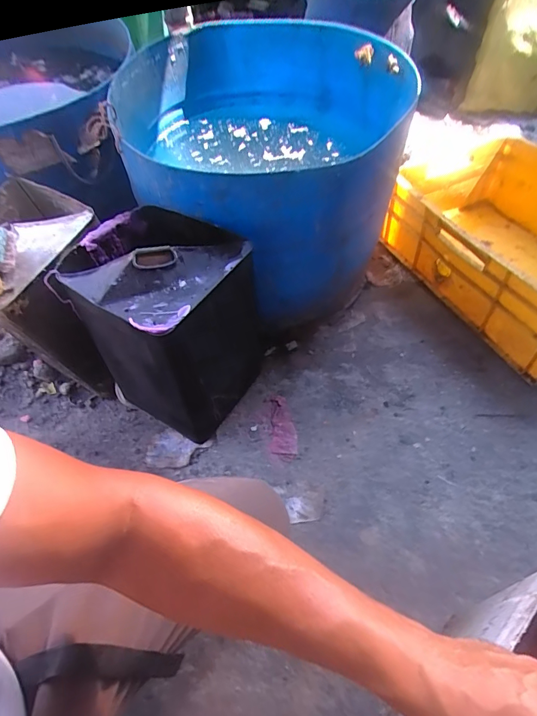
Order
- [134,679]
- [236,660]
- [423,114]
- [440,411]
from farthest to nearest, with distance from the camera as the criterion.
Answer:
[423,114], [440,411], [236,660], [134,679]

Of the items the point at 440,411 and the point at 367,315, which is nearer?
the point at 440,411

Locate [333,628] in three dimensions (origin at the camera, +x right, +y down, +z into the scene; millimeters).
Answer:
(45, 187, 283)

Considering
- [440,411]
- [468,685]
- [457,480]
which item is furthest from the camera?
[440,411]

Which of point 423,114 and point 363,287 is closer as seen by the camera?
point 363,287

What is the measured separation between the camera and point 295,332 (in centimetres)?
99.2

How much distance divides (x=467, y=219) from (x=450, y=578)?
3.118 feet

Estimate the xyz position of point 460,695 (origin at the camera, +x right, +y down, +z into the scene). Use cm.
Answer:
(12.3, 21.6, 26.2)

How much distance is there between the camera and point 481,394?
0.85 meters

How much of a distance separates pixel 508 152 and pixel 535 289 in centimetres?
55.5

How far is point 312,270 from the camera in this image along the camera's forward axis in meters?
0.79

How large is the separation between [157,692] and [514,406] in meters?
0.80

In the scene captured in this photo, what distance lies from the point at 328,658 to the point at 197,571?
107mm

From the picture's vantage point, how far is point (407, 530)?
0.70m

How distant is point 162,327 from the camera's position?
0.57m

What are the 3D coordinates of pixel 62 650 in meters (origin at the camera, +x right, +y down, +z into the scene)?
(-0.180, 0.256, 0.359)

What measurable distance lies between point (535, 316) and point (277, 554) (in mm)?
710

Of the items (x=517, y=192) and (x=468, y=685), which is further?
(x=517, y=192)

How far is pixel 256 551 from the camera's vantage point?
30.2cm

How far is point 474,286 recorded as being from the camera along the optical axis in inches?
35.12

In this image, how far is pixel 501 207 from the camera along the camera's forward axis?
1133mm

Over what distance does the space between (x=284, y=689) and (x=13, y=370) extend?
2.834 ft

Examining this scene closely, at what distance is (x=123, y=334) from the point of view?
605 mm
